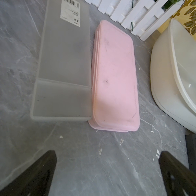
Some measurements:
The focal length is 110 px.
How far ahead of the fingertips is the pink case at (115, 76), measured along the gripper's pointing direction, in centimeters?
11.9 cm
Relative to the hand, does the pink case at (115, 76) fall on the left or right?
Right
